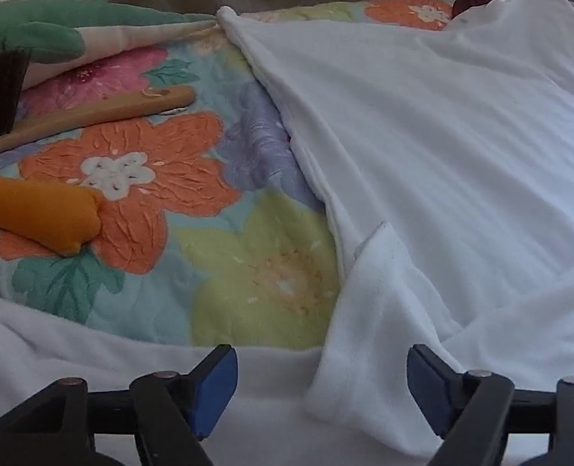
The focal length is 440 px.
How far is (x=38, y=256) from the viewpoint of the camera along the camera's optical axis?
0.781ft

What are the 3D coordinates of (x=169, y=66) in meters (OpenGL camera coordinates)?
(-0.119, 0.166, -0.402)

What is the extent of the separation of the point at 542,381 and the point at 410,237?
12.0cm

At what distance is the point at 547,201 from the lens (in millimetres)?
290

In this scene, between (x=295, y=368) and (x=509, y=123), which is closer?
(x=295, y=368)

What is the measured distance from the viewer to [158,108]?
35.0 centimetres

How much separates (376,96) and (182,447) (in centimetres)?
35.4

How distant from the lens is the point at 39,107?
0.35 m

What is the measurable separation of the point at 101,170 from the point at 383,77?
0.27 m

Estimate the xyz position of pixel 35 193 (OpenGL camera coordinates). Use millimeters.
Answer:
(-162, 27, -245)

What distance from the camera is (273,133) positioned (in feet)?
1.02

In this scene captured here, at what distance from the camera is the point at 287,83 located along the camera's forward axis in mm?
334

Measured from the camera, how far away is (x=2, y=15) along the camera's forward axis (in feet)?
0.97

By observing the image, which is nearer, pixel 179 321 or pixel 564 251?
pixel 179 321

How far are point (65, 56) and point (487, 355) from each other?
0.39m

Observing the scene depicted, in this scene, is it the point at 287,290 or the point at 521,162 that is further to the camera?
the point at 521,162

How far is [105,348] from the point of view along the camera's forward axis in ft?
0.63

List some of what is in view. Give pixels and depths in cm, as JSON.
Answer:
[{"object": "white shirt", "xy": [486, 172], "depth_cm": 31.2}, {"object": "orange-and-green plush toy", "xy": [9, 207], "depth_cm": 24.1}]
